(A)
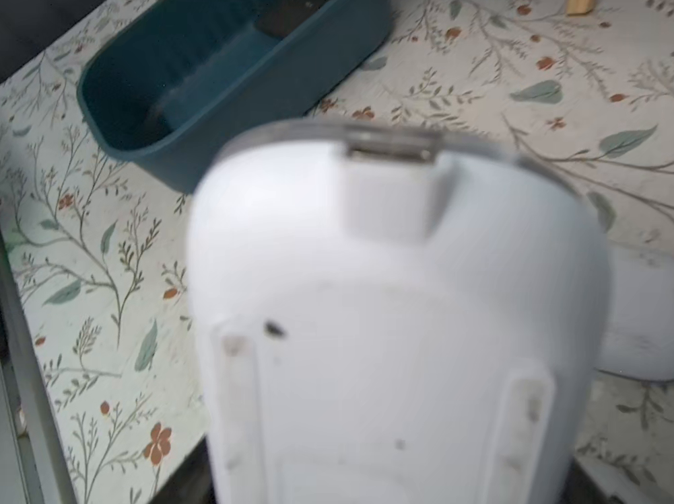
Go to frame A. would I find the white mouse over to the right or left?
right
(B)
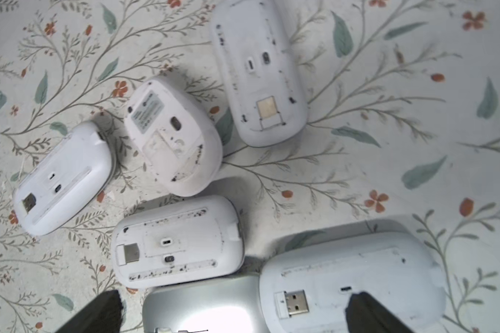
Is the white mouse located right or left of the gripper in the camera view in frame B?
left
